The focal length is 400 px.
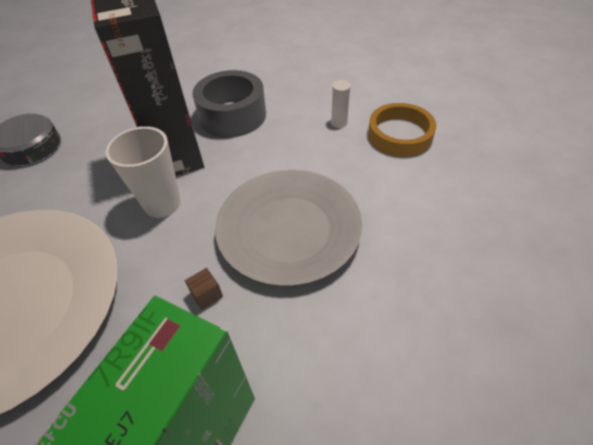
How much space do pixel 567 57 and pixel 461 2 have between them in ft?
0.877

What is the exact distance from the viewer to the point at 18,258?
46.8 cm

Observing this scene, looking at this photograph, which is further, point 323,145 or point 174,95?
point 323,145

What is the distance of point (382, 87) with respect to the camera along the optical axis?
66.7 centimetres

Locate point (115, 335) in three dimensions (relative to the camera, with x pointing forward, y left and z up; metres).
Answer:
(0.408, 0.186, -0.115)

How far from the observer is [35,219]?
489 millimetres

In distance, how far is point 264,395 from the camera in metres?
0.366

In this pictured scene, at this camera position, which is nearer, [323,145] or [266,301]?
[266,301]

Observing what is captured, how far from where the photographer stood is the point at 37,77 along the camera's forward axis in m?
0.724

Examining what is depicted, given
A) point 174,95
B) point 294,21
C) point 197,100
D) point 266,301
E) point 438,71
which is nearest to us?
point 266,301

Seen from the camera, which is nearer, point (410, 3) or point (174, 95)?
point (174, 95)

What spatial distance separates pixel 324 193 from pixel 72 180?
351mm

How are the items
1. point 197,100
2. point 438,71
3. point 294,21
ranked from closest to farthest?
point 197,100 → point 438,71 → point 294,21

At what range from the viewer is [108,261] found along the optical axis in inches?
17.51

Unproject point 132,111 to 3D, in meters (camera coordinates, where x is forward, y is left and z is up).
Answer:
(0.460, 0.189, 0.128)

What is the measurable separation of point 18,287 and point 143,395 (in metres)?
0.313

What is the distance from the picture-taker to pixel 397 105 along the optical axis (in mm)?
596

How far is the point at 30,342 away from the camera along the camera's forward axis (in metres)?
0.402

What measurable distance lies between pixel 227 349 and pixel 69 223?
33.2 cm

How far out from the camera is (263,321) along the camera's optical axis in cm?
41.2

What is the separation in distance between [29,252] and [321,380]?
372 millimetres

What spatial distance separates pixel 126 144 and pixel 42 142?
0.190 metres

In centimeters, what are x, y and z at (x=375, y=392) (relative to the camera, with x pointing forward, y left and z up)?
(36.5, -7.3, -15.6)
